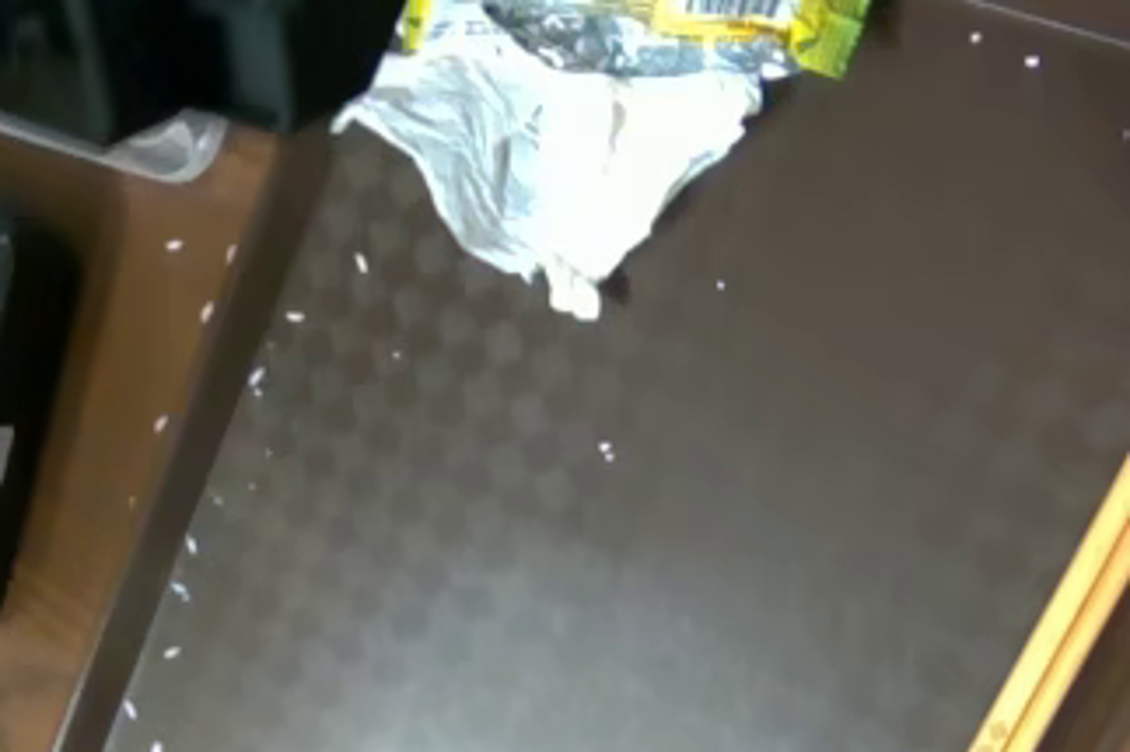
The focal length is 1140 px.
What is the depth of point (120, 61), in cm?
15.5
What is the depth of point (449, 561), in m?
0.374
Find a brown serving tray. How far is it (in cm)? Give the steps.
Pixel: (585, 592)
Edges: (250, 242), (1120, 729)
Apparent size = √((1120 - 250)² + (729 - 242)²) = 997 px
Physical size ≈ 30.8 cm
Depth = focal length · physical size / apparent size = 1140 · 30.8 / 997 = 35.2 cm
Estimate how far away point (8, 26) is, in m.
0.158
